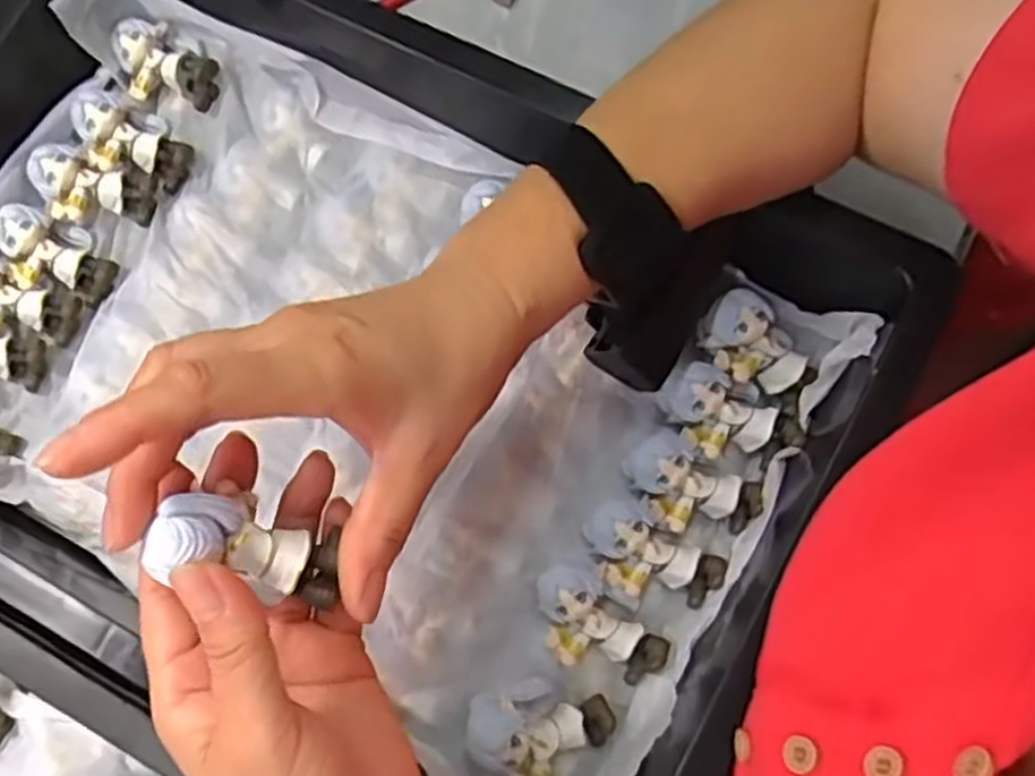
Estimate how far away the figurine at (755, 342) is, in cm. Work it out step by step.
Edge pixels: (713, 306), (799, 390)
Physical size ≈ 5.6 cm
Apparent size = √((799 - 713)² + (390 - 306)²) = 120 px
Focal length ≈ 830 px
Depth = focal length × physical size / apparent size = 830 × 5.6 / 120 = 38.7 cm
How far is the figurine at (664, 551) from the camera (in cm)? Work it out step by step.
Edge pixels: (589, 518), (718, 590)
Physical size ≈ 6.6 cm
Apparent size = √((718 - 589)² + (590 - 518)²) = 148 px
Depth = focal length × physical size / apparent size = 830 × 6.6 / 148 = 37.0 cm
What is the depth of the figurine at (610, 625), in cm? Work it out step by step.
Edge pixels: (540, 576), (660, 673)
Physical size ≈ 6.9 cm
Apparent size = √((660 - 540)² + (673 - 576)²) = 154 px
Depth = focal length × physical size / apparent size = 830 × 6.9 / 154 = 37.2 cm
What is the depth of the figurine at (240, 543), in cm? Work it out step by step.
Edge pixels: (146, 531), (337, 563)
Physical size ≈ 6.2 cm
Apparent size = √((337 - 146)² + (563 - 531)²) = 194 px
Depth = focal length × physical size / apparent size = 830 × 6.2 / 194 = 26.5 cm
